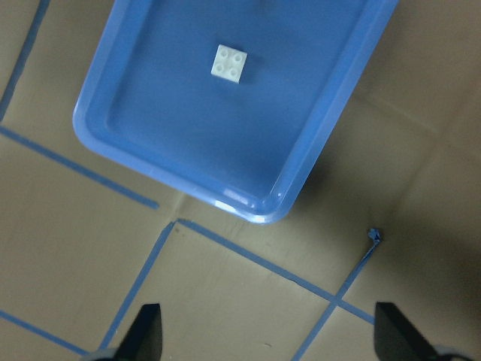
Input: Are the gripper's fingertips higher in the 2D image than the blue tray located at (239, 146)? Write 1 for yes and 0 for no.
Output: 0.
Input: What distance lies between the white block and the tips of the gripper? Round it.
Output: 29 cm, roughly.
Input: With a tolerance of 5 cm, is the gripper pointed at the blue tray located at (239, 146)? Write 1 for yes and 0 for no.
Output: 0
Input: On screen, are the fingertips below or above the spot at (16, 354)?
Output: In the picture, the fingertips are above the spot at (16, 354).
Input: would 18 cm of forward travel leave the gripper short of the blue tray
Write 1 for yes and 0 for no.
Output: 1
